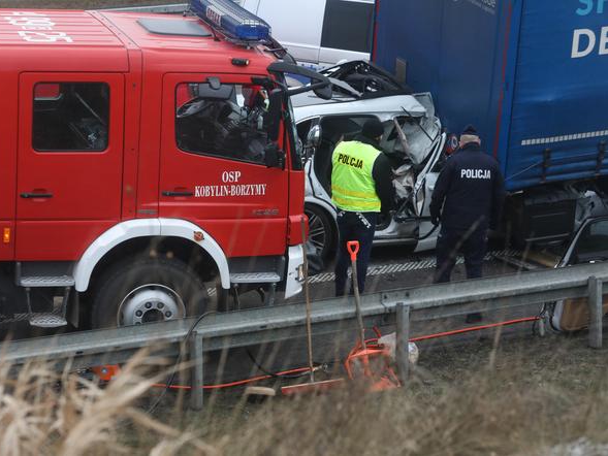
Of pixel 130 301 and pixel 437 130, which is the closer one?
pixel 130 301

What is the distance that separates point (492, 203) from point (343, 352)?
2314 mm

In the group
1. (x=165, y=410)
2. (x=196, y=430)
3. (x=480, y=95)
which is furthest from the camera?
(x=480, y=95)

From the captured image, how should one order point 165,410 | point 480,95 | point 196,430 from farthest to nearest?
point 480,95, point 165,410, point 196,430

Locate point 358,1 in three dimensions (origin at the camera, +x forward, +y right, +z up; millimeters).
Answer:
(29270, 765, 3169)

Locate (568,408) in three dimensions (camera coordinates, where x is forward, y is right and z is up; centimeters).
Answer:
(1073, 135, -92)

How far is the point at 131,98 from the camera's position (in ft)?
46.9

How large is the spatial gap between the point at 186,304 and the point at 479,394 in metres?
5.04

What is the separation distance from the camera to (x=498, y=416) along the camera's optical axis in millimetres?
9895

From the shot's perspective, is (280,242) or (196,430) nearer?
(196,430)

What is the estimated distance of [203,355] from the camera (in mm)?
15426

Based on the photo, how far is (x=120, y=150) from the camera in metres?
14.4

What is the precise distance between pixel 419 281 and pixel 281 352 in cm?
387

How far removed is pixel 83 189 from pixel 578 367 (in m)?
3.62

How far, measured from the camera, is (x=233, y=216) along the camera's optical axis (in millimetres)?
15084

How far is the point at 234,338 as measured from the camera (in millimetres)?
13725

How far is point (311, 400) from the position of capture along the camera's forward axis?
10703 millimetres

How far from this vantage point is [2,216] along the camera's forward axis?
1408cm

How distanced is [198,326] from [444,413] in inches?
136

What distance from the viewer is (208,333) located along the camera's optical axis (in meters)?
13.4

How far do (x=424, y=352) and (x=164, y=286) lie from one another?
6.79ft

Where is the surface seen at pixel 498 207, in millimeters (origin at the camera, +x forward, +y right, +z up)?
(17289, 1603, 166)
